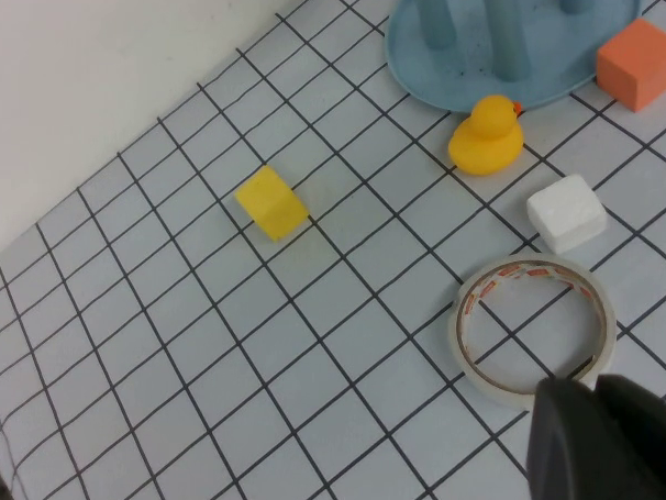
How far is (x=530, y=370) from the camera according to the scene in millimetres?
392

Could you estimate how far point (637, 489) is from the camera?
0.259ft

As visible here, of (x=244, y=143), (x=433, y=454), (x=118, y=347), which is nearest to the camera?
(x=433, y=454)

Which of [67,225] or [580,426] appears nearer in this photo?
[580,426]

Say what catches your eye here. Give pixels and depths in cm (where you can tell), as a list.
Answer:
- stand (525, 85): 48.7 cm
- tape ring (531, 329)

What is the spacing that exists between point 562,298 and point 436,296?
0.253 ft

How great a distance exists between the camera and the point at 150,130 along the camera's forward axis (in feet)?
2.04

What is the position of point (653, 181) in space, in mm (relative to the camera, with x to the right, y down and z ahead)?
(199, -42, 420)

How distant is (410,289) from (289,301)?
89mm

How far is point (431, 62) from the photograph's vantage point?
20.90 inches

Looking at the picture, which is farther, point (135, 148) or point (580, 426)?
point (135, 148)

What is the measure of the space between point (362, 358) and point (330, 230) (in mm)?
106

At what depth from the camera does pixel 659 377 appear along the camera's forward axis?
366 millimetres

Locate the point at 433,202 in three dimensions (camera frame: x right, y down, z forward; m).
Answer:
(0.071, -0.033, 0.472)

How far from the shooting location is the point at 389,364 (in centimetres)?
42.7

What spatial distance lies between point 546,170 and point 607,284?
0.301 feet

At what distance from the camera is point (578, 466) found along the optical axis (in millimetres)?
84

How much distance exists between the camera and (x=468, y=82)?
0.51 m
